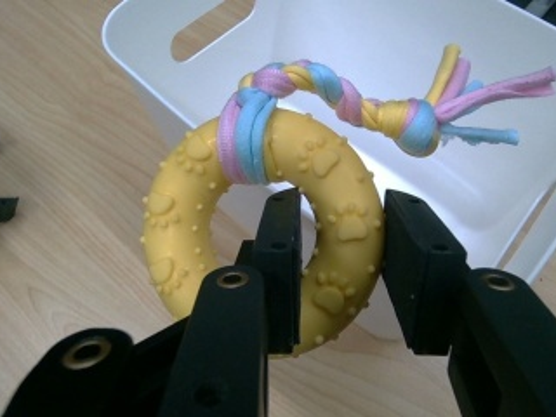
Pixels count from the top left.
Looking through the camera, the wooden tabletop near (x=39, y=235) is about 33.4 centimetres away.
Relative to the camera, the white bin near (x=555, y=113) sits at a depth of 22.3 centimetres.
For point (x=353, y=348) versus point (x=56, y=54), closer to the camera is point (x=353, y=348).
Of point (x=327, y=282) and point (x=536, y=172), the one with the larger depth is point (x=536, y=172).
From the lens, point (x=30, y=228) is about 33.7 centimetres away.
